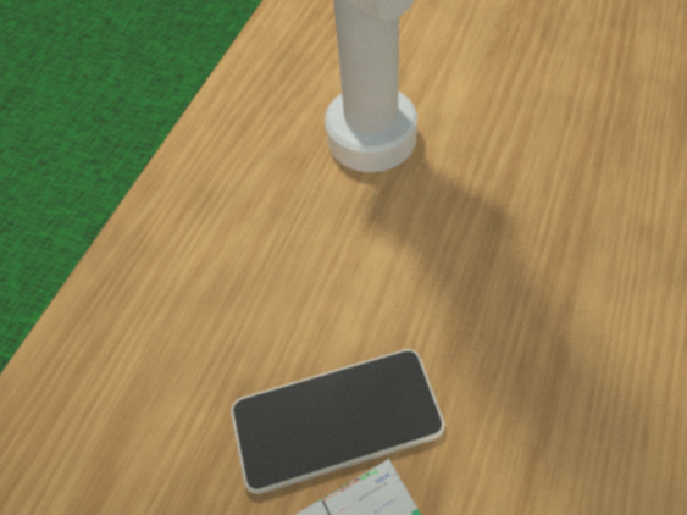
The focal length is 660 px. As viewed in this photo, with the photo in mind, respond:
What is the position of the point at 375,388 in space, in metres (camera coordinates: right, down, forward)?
(0.024, 0.098, 0.496)

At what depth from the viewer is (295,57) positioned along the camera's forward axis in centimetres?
70.8

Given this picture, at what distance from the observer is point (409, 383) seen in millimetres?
496

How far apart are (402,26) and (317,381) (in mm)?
425

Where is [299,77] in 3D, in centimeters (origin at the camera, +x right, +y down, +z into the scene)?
(-4.6, -18.9, 69.2)

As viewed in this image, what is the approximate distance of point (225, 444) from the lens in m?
0.490

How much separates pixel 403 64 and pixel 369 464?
0.418 m

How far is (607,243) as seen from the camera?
22.06 inches

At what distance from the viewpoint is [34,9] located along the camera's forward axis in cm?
176.3

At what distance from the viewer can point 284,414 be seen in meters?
0.490

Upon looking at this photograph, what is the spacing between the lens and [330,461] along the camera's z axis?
0.470 metres

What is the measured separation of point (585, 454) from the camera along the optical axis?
0.468 metres

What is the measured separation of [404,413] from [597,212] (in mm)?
255

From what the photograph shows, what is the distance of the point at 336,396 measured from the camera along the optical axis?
49.5 cm

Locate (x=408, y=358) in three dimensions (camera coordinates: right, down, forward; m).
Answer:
(0.050, 0.077, 0.507)
